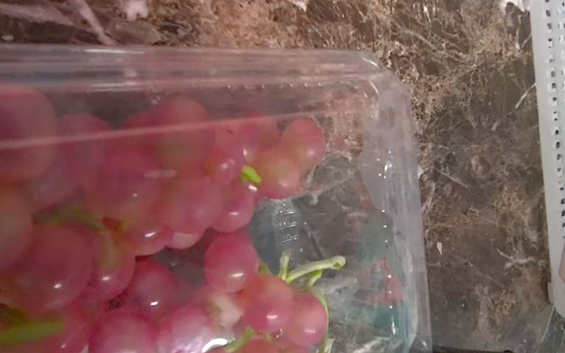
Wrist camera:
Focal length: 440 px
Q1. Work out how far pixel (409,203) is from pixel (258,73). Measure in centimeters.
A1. 11.7 centimeters.

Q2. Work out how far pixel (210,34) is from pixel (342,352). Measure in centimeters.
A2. 15.8 centimeters.

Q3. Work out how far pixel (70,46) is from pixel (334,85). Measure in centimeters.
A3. 11.5 centimeters.

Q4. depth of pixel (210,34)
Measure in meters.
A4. 0.193 meters.

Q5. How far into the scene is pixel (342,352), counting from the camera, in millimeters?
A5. 227 millimeters.

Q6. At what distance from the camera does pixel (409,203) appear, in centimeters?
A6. 25.7 centimeters.

